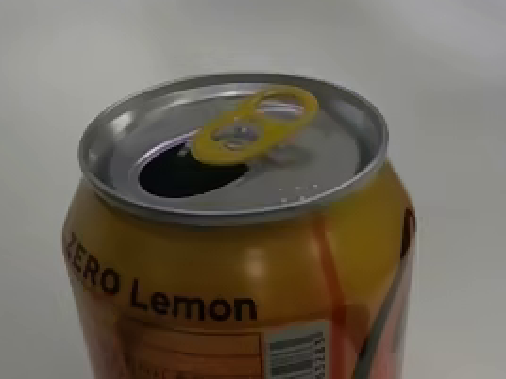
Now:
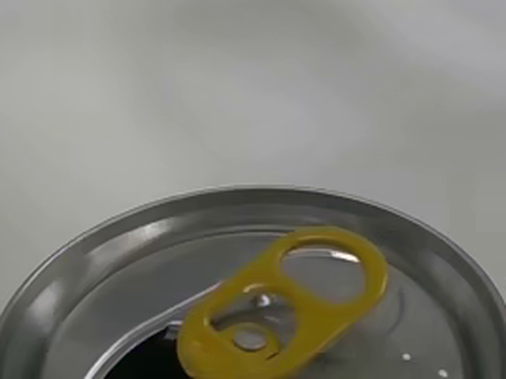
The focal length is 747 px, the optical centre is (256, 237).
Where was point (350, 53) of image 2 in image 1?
[354, 36]
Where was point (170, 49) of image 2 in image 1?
[192, 31]
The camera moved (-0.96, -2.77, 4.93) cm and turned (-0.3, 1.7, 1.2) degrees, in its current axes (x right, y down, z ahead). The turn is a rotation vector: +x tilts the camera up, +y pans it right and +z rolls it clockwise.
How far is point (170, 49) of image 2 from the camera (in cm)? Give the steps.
Match in image 1: (192, 31)
Lens distortion: small
With the camera's turn undone = (192, 31) rotated by (0.3, -1.7, -1.2) degrees = (165, 28)
Shift in y = 28 − 49 = -21 px
Pixels from centre = 28 − 237 = -209 px
Depth = (focal length × move down − pixels from centre × move ahead) / shift = (747 × (-2.77) − (-209) × 4.93) / (-21) = (-2069.19 − (-1030.37)) / (-21) = -1038.82 / (-21) = 49.5 cm
